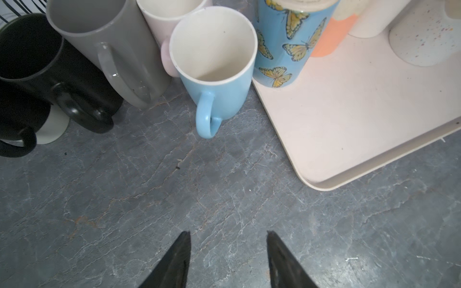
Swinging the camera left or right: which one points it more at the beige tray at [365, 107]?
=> right
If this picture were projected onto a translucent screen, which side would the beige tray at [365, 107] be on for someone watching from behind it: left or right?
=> left
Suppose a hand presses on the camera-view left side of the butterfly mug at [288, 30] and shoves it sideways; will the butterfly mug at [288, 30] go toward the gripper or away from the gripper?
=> away from the gripper
